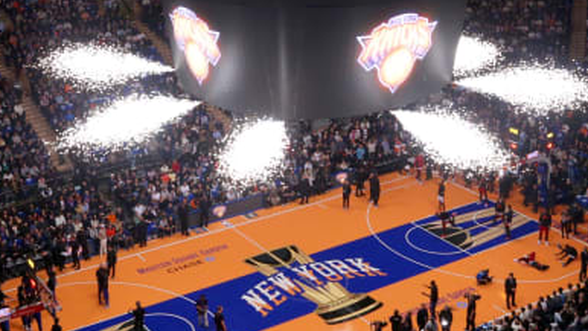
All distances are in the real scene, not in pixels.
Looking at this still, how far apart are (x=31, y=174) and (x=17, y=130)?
6.97ft

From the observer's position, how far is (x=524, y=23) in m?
39.7

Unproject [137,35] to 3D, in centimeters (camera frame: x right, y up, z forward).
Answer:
(-674, 558, 3808)

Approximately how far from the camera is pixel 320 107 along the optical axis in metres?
17.5

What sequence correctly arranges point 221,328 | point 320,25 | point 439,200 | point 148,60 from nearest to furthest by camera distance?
point 320,25, point 221,328, point 439,200, point 148,60

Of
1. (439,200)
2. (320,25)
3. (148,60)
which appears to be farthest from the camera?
(148,60)

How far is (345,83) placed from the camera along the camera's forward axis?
56.6ft

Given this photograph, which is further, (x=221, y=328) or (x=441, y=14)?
(x=221, y=328)

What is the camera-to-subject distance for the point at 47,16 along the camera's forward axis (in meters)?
37.2

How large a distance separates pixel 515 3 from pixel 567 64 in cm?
572

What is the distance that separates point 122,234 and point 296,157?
23.5 feet

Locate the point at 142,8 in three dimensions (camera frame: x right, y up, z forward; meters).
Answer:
(-6.87, 7.10, 40.07)

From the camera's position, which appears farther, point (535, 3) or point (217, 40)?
point (535, 3)

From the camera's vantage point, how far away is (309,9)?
51.7 feet

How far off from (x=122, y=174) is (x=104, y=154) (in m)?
1.65

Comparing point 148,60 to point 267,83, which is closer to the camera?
point 267,83

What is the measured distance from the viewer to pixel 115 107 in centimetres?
3309

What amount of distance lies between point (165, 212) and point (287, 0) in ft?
48.6

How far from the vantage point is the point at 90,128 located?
32492 mm

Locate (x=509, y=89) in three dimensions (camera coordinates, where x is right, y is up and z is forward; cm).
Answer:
(852, 300, 3505)

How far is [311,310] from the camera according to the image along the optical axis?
80.2 feet

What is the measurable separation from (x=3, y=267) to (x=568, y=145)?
19.5 meters

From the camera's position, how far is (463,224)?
95.5 feet
